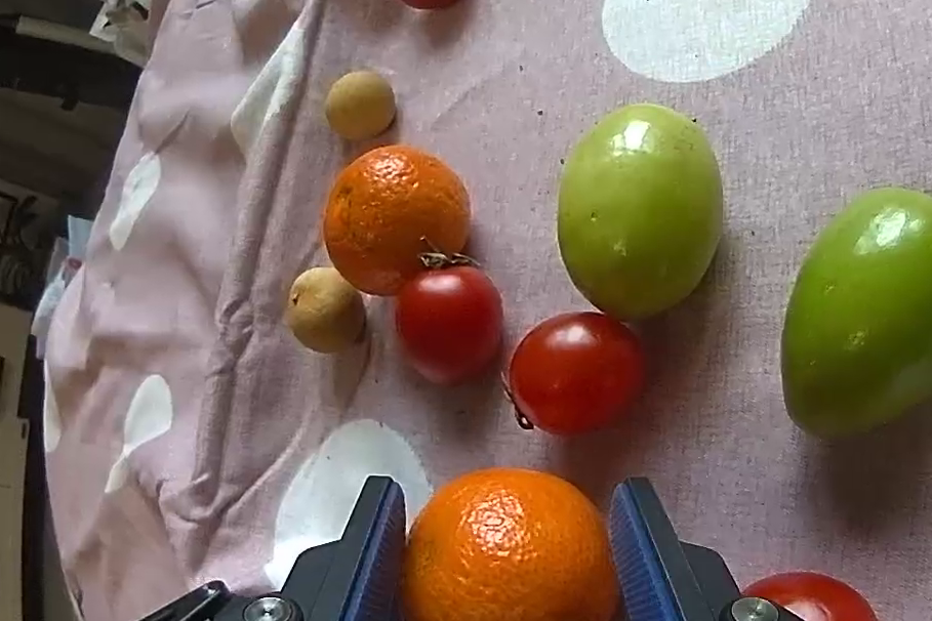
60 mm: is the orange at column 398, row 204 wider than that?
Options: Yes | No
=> No
